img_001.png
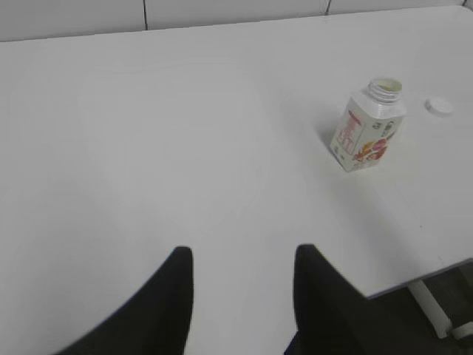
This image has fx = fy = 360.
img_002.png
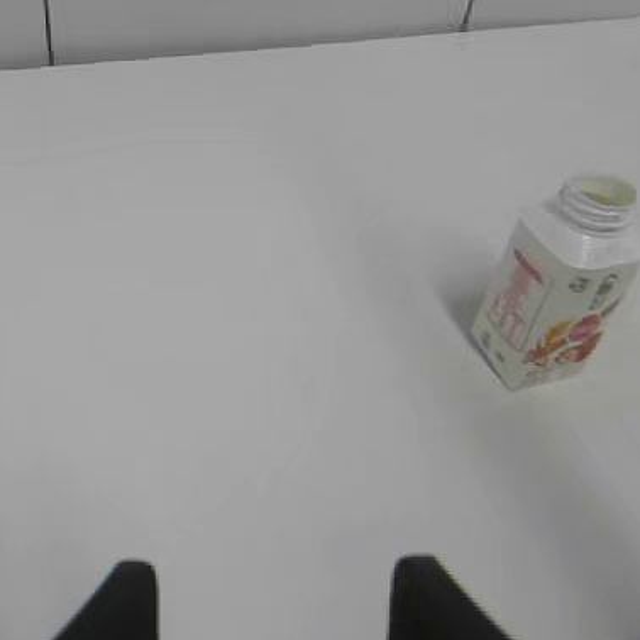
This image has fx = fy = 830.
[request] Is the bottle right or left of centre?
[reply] right
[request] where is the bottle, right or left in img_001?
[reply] right
